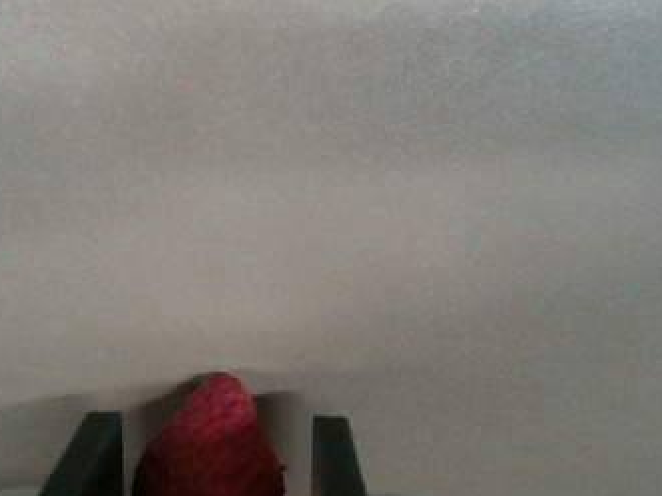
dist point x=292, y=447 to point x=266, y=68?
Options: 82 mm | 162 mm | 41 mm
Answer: 82 mm
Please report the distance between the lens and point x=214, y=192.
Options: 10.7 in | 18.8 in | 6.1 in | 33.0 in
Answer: 6.1 in
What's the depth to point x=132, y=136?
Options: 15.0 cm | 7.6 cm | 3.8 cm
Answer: 15.0 cm
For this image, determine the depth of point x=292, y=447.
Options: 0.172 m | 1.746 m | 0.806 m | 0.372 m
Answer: 0.172 m
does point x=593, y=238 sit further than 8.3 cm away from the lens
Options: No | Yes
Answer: Yes
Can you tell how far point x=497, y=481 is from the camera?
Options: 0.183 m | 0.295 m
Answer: 0.183 m
